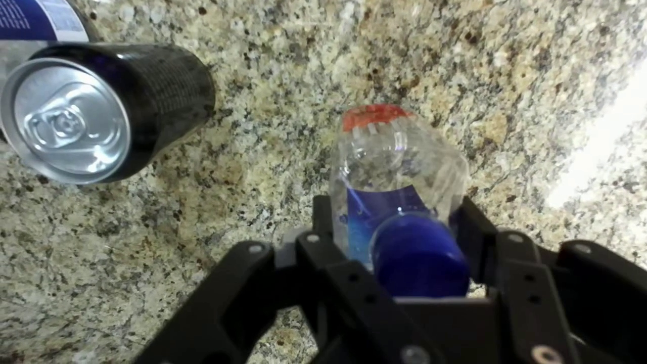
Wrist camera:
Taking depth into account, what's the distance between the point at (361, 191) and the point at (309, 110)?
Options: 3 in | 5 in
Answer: 5 in
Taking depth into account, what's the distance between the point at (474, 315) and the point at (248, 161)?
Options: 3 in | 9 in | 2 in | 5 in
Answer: 9 in
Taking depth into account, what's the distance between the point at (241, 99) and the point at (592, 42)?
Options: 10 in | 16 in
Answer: 10 in
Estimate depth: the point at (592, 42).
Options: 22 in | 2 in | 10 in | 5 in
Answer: 10 in
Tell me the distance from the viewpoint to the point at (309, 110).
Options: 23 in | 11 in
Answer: 11 in
